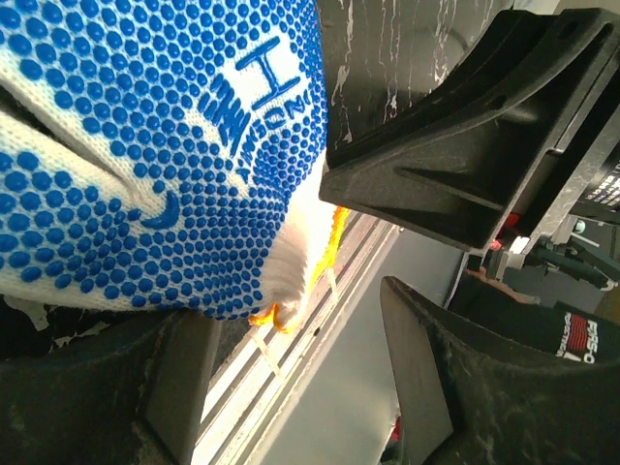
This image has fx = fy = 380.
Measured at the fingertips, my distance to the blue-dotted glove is 7.2 centimeters.
